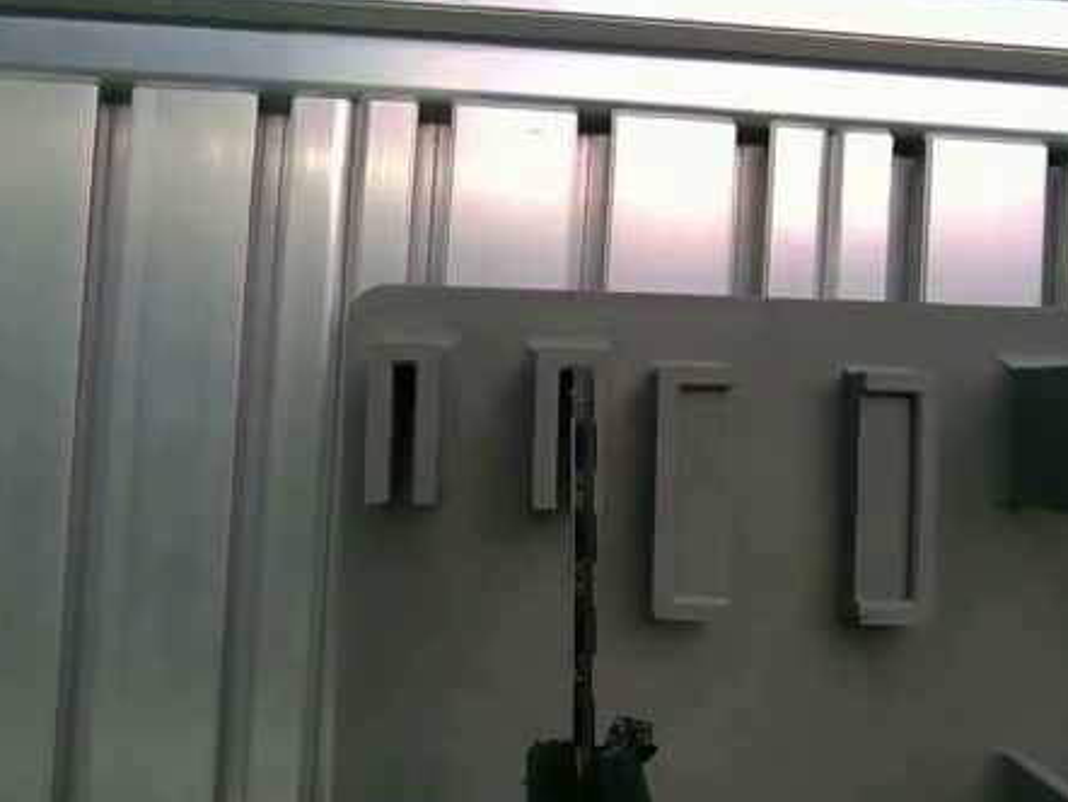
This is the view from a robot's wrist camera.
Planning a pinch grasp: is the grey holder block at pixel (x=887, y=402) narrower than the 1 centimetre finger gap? No
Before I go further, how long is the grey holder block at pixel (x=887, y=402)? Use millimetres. 58
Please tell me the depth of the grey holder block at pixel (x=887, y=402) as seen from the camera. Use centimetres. 22.1
